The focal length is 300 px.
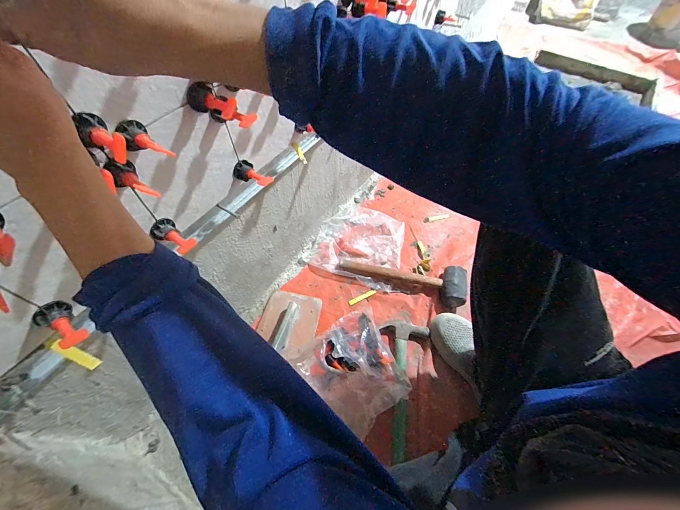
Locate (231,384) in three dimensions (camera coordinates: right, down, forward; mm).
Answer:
(-84, 101, 237)

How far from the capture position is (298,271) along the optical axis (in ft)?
2.799

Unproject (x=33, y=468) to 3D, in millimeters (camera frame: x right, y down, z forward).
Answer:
(-362, 252, 358)

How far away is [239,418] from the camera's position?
9.03 inches

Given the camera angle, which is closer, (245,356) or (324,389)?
(245,356)

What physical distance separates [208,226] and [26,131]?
1.037 ft

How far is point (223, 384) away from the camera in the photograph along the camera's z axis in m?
0.234

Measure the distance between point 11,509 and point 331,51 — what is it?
0.492m

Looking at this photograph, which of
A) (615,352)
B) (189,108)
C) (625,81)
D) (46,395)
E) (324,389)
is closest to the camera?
(189,108)

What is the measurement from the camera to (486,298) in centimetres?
48.8

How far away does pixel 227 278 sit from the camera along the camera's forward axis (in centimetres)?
62.2

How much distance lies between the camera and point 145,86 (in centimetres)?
31.5

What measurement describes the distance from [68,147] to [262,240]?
1.532ft

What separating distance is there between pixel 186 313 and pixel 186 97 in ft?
0.875

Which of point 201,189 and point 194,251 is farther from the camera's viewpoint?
point 194,251

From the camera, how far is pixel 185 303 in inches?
9.22

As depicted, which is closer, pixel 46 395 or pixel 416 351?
pixel 46 395

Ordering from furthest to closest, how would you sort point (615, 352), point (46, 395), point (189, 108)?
point (615, 352) → point (46, 395) → point (189, 108)

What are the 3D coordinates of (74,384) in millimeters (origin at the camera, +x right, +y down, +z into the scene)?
(-386, 188, 440)

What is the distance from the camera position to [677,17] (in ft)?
4.677

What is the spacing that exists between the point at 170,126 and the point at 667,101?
1.837 metres

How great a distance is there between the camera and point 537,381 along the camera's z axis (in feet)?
1.435

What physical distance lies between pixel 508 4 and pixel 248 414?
98.02 inches
